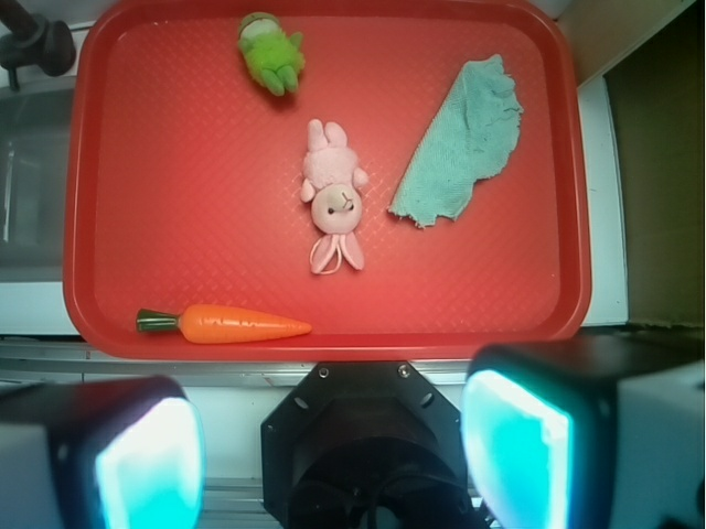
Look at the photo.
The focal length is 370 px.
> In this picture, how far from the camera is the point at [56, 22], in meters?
0.271
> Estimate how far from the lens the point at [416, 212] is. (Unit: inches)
11.1
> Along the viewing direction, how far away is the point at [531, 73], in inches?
11.7
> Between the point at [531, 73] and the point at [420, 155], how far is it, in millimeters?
128
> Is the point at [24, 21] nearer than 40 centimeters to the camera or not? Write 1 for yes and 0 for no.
1
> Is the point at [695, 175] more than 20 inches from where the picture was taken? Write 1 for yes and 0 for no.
0
